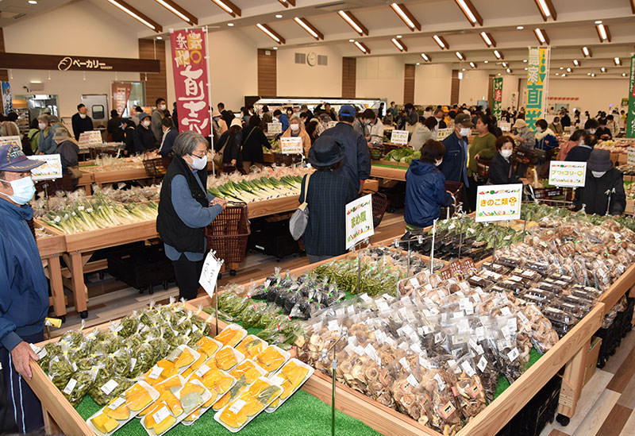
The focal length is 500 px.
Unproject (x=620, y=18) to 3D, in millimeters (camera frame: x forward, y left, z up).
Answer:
(11008, -6671, 4389)

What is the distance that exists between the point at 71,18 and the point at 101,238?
13.0 m

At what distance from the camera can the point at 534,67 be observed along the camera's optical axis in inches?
444

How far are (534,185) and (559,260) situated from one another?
320 centimetres

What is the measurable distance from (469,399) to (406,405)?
275 millimetres

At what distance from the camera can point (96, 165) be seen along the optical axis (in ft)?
29.2

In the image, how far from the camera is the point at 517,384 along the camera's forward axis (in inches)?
90.2

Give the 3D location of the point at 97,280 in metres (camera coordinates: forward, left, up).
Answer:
(5.86, 2.58, -0.73)

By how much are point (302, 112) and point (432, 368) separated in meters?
11.7

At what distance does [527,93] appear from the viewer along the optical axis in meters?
11.4

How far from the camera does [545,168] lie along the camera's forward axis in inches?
401

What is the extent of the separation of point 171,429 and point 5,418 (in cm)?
118

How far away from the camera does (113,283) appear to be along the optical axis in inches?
228

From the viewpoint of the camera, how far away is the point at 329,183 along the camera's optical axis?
12.3 feet

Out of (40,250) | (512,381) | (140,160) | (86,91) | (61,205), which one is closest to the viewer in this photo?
(512,381)

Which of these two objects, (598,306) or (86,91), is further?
(86,91)

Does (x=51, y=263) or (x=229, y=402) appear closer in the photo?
(x=229, y=402)

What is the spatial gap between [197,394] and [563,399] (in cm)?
257

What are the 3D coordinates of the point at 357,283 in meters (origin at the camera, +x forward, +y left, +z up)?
(3.22, -0.26, -0.43)

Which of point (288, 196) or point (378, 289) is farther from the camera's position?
point (288, 196)

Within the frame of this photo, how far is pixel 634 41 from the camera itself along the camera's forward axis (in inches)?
560

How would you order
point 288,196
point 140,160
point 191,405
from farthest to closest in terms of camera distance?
point 140,160
point 288,196
point 191,405

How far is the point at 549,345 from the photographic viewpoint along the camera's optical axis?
266cm
